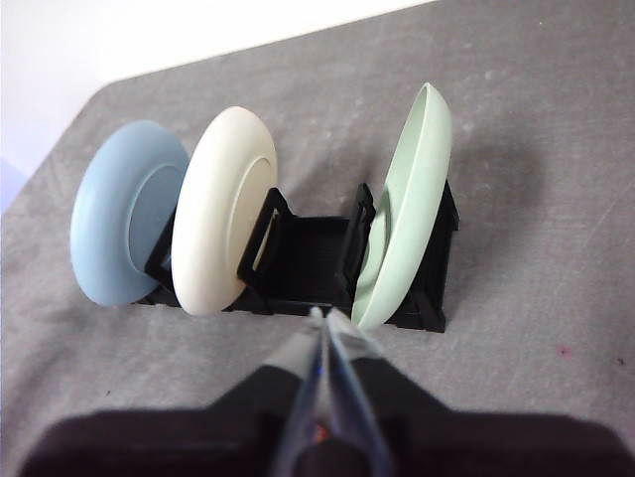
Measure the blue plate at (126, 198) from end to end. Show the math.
Real span ≈ 18.6 cm
Edge pixels: (100, 304), (146, 121)
Span in the image = √((146 − 100)² + (304 − 121)²) = 189 px
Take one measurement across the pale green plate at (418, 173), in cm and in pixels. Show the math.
Real span ≈ 16.2 cm
Edge pixels: (370, 328), (442, 98)
Span in the image = √((442 − 370)² + (328 − 98)²) = 241 px
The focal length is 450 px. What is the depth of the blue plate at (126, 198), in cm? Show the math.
Depth = focal length × real span ÷ span in the image = 450 × 18.6 ÷ 189 = 44.3 cm
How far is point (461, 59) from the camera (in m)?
0.569
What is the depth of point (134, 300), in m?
0.473
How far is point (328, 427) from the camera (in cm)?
9.7
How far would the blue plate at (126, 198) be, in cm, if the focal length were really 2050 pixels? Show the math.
Depth = focal length × real span ÷ span in the image = 2050 × 18.6 ÷ 189 = 201.7 cm
